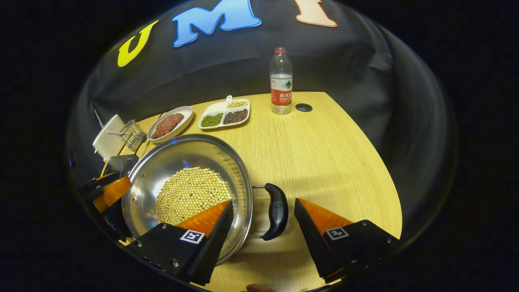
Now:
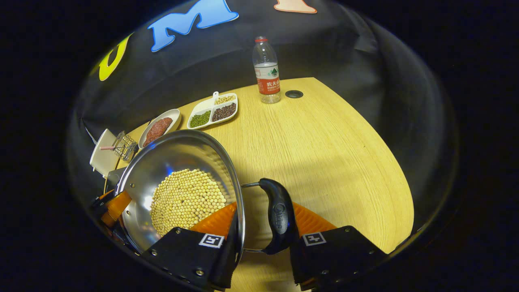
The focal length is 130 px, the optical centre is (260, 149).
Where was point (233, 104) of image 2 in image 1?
[245, 110]
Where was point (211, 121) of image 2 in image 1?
[222, 123]
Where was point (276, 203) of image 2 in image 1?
[276, 201]
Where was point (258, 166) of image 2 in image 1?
[262, 171]
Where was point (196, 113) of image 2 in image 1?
[208, 114]
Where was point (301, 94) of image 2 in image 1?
[310, 108]
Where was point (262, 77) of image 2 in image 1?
[276, 88]
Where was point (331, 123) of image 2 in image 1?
[334, 138]
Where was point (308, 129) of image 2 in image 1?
[313, 142]
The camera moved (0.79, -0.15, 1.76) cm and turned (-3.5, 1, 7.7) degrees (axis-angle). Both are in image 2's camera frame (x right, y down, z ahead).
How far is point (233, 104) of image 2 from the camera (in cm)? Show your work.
Match in image 1: (245, 110)
Lens distortion: too large to triangulate
Depth by eye ≈ 35.6 cm
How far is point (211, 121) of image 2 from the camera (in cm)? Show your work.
Match in image 1: (222, 123)
Lens distortion: too large to triangulate
Depth by eye ≈ 32.6 cm
